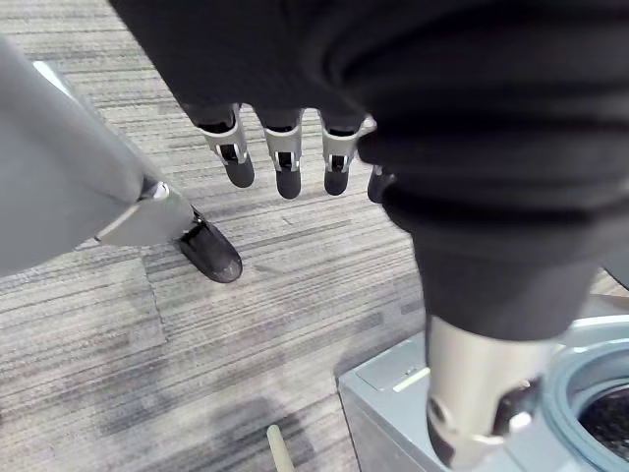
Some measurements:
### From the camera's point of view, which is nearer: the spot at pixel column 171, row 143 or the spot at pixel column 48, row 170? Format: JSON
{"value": "spot at pixel column 48, row 170"}

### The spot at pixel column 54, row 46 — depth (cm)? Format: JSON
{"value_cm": 43.4}

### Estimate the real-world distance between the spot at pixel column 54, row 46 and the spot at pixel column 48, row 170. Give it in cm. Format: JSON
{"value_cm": 53.8}

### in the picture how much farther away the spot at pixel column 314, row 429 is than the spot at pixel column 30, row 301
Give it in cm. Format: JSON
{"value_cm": 14.6}

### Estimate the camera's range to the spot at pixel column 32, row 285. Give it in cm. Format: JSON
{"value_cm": 42.0}

